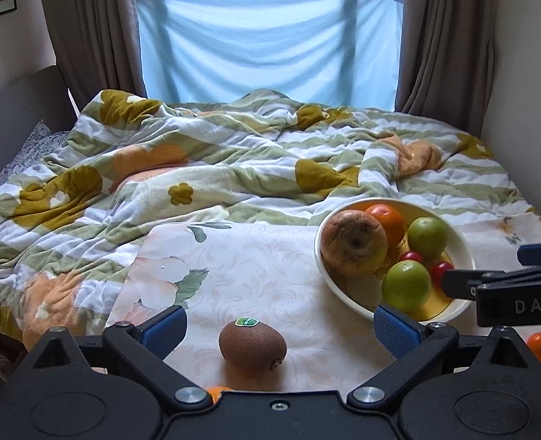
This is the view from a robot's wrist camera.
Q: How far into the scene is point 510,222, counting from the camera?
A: 38.7 cm.
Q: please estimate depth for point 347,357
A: 25.7 cm.
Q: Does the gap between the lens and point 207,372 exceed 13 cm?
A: Yes.
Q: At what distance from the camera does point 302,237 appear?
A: 38.7 cm.
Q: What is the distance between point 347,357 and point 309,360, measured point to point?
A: 3.7 cm.
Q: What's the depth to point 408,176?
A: 82.9 cm.
